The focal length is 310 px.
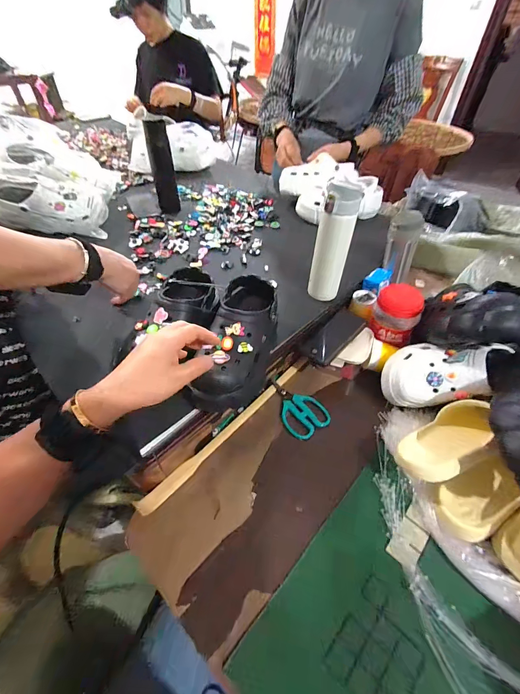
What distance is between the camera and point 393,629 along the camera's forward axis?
0.38 meters

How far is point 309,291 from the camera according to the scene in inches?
26.31

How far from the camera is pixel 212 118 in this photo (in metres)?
1.44

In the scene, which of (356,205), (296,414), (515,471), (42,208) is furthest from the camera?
(42,208)

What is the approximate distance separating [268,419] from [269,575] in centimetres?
24.0

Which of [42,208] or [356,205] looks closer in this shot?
[356,205]

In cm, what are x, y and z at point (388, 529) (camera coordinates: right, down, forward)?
(18.8, 26.5, 45.4)

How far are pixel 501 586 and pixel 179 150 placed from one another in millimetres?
1369

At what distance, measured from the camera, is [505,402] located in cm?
42.4

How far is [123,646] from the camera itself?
465 mm

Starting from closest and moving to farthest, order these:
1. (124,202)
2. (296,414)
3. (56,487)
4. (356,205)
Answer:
(56,487), (356,205), (296,414), (124,202)

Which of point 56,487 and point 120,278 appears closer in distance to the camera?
point 56,487

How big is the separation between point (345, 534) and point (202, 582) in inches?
8.38

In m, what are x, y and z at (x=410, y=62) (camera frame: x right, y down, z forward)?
(0.413, -0.777, 0.854)

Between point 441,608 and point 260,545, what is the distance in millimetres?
238

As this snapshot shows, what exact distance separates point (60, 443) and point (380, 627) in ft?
1.40

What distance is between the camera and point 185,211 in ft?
3.08

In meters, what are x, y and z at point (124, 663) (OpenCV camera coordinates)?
(-0.196, 0.459, 0.453)

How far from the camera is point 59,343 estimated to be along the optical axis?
0.61m

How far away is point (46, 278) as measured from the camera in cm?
45.2

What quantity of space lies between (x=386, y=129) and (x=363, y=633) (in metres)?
1.19

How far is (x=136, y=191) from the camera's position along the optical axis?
1.06 m

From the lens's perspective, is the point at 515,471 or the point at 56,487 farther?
the point at 515,471
